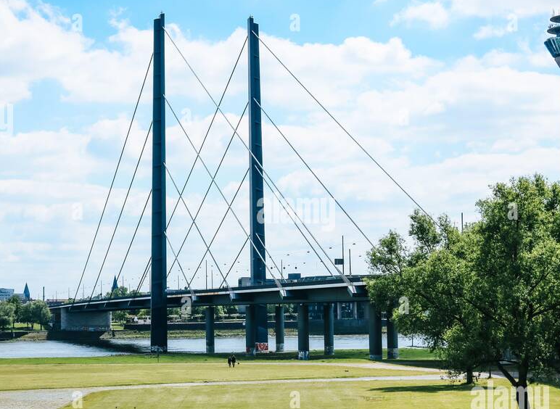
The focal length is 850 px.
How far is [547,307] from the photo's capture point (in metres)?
34.0

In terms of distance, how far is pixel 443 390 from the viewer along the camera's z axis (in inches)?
2178

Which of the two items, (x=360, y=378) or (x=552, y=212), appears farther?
(x=360, y=378)

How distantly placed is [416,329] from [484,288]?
5.85 meters

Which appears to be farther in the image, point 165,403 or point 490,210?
point 165,403

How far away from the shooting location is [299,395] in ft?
168

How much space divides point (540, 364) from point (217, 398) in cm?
2199

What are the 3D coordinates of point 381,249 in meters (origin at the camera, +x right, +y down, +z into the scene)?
(8.76, 3.90, 72.74)

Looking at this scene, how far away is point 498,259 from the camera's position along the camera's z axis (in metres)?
35.0

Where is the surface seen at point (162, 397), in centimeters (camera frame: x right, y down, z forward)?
(-708, 1161, 5063)

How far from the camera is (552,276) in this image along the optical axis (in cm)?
3379

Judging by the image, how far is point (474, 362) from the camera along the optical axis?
33281mm

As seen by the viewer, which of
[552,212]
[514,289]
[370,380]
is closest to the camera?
[514,289]

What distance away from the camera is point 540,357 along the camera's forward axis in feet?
109

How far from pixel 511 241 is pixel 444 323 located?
4.49 m

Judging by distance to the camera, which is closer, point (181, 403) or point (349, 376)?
point (181, 403)

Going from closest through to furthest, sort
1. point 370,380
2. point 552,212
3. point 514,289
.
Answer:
point 514,289 → point 552,212 → point 370,380

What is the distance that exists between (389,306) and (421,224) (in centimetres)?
1372

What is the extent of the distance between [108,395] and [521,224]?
94.6 feet

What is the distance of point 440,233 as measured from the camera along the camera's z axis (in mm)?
62194

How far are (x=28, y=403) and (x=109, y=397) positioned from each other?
4921 mm

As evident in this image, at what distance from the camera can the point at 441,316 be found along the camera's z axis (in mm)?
35842

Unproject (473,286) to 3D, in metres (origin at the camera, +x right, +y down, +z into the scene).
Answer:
(7.85, 3.34, 34.20)
